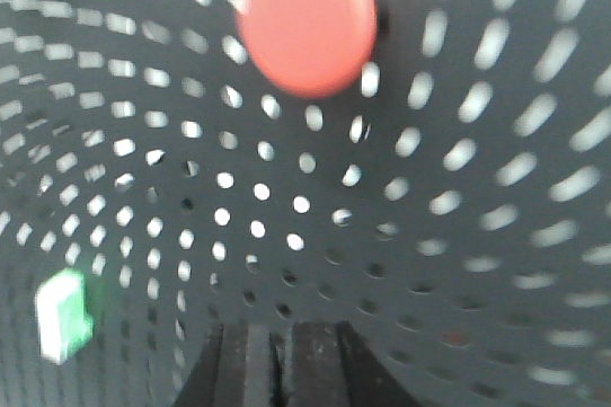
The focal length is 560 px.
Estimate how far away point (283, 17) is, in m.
0.160
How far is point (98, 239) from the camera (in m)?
0.269
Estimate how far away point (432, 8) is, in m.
0.170
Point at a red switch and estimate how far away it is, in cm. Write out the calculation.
Pixel: (308, 21)
Edges: (239, 30), (375, 30)
Size in pixels = 375 - 239 = 136 px
Physical size ~ 4.1 cm
Depth = focal length * physical size / size in pixels = 560 * 4.1 / 136 = 16.9 cm
